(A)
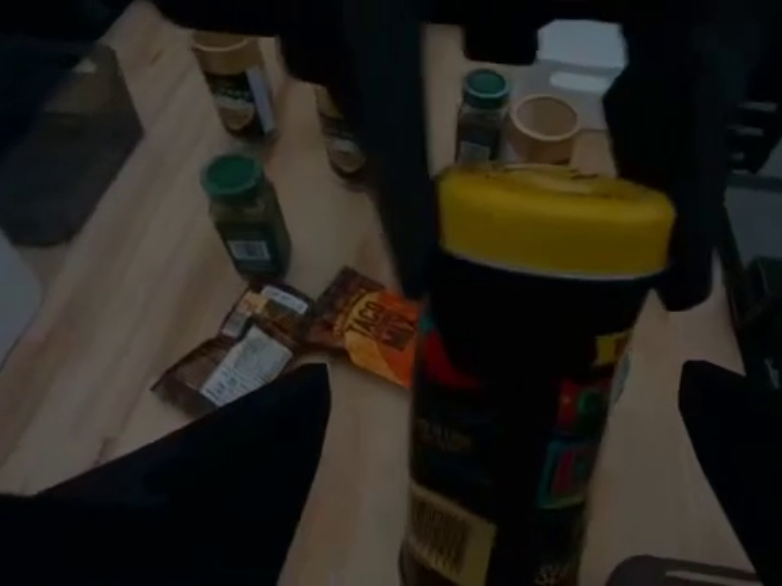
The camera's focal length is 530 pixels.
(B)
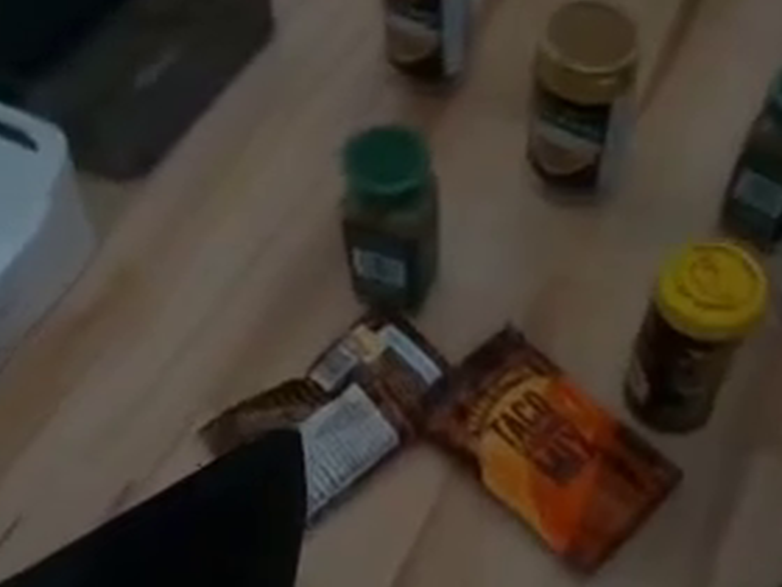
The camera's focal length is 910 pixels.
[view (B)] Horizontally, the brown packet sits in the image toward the right.
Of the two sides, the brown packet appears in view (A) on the left.
